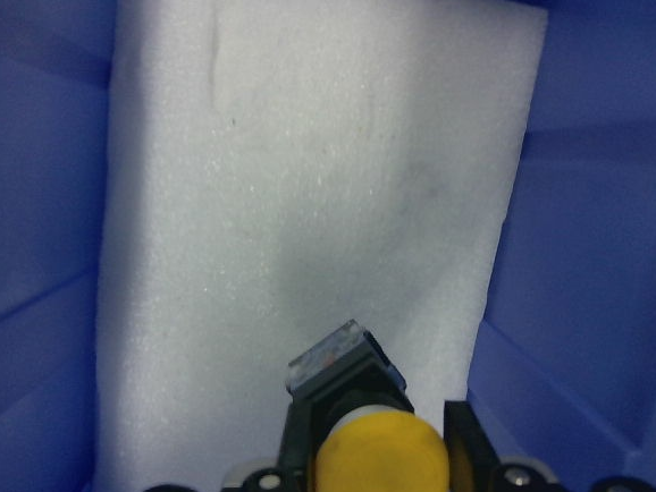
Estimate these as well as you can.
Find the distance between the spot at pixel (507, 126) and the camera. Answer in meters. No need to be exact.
0.23
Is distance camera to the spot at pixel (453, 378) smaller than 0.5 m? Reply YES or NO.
YES
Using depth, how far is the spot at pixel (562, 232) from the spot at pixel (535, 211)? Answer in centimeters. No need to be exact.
2
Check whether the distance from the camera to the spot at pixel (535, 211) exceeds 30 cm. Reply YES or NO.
NO
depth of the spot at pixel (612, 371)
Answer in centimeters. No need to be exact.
16
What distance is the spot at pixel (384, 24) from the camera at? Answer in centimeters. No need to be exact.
22
